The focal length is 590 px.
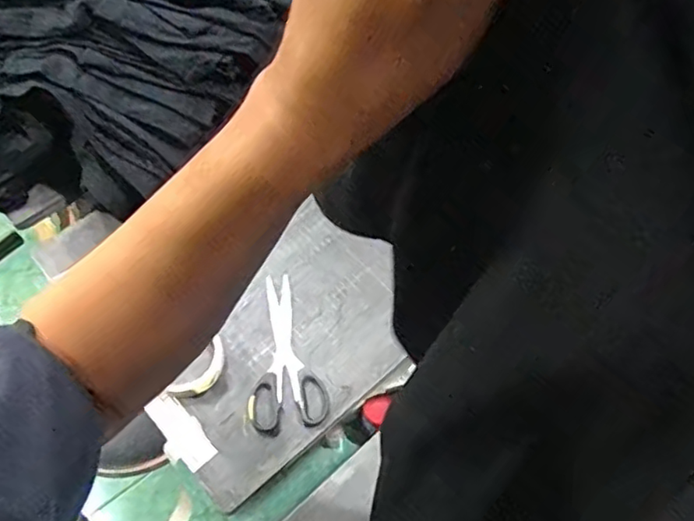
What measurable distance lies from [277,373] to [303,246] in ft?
0.63

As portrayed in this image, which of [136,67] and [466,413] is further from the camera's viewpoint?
[136,67]

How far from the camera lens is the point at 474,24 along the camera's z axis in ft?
0.60

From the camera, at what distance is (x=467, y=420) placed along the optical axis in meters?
0.25

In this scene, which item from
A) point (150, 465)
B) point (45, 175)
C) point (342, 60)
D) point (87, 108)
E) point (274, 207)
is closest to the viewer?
point (342, 60)

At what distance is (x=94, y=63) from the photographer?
30.82 inches

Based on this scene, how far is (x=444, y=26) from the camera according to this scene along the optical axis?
17.9 centimetres

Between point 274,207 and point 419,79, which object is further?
point 274,207

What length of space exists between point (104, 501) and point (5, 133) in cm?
105.6

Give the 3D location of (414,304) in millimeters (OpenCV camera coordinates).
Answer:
(36, 23, 308)

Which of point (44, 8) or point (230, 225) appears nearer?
point (230, 225)

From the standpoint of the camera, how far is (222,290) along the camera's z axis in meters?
0.29

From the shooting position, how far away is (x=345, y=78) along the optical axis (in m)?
0.19

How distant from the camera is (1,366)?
0.30 m

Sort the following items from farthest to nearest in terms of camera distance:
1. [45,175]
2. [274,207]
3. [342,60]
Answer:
[45,175] > [274,207] > [342,60]

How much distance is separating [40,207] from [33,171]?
2.43 inches

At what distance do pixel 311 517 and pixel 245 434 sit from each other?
0.405ft

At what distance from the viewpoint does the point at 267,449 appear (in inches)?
27.21

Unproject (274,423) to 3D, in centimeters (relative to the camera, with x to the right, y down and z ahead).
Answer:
(-8.4, 19.2, 70.3)

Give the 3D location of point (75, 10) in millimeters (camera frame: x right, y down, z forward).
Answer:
(-346, -320, 782)

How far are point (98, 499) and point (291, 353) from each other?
105.6 centimetres

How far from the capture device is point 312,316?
779 mm

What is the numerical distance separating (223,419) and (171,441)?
0.200ft
